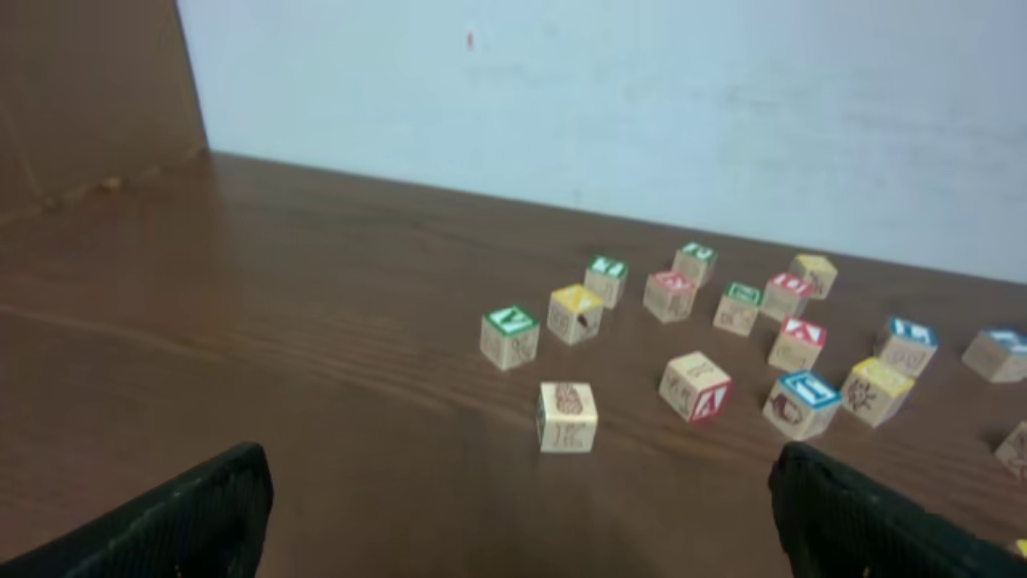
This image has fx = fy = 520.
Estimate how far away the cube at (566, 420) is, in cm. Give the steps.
True size ≈ 4.0 cm
Opposite edges: (566, 382), (566, 451)
Size in pixels = 451 − 382 = 69 px
Depth = focal length × true size ÷ size in pixels = 520 × 4.0 ÷ 69 = 30.1 cm
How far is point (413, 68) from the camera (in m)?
0.584
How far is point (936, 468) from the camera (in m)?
0.325
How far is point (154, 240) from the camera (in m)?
0.478
